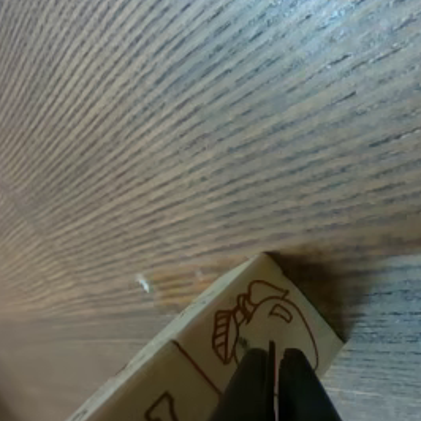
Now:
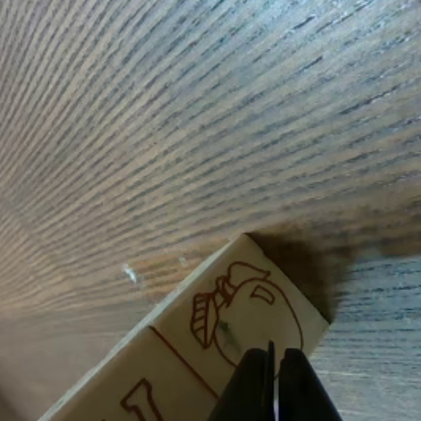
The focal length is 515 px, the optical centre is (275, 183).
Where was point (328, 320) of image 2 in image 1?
[343, 340]
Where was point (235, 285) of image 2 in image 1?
[254, 303]
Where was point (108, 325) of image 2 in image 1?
[116, 332]
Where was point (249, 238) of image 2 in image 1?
[269, 257]
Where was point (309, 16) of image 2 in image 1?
[345, 54]
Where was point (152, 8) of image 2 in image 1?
[190, 35]
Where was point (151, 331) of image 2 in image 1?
[174, 346]
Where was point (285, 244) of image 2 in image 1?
[305, 265]
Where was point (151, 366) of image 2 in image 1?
[173, 380]
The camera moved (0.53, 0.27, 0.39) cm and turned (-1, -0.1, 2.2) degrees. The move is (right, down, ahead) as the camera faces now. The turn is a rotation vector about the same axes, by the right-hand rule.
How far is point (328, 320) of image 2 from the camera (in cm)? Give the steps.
In image 1: (343, 340)
Lens distortion: small
With the camera's turn undone = (343, 340) rotated by (1, 0.1, -2.2) degrees = (349, 328)
Shift in x = 349 - 328 = 21 px
Pixels from centre = 349 - 275 = 74 px
Depth = (focal length · move right - pixels from centre · move ahead) / shift = (515 · 0.53 - 74 · 0.39) / 21 = (272.95 - 28.86) / 21 = 244.09 / 21 = 11.6 cm
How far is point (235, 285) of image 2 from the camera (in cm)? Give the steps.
In image 1: (254, 303)
Lens distortion: small
With the camera's turn undone = (254, 303) rotated by (1, 0.1, -2.2) degrees = (259, 294)
Shift in x = 259 - 235 = 24 px
Pixels from centre = 259 - 275 = -16 px
Depth = (focal length · move right - pixels from centre · move ahead) / shift = (515 · 0.53 - (-16) · 0.39) / 24 = (272.95 - (-6.24)) / 24 = 279.19 / 24 = 11.6 cm
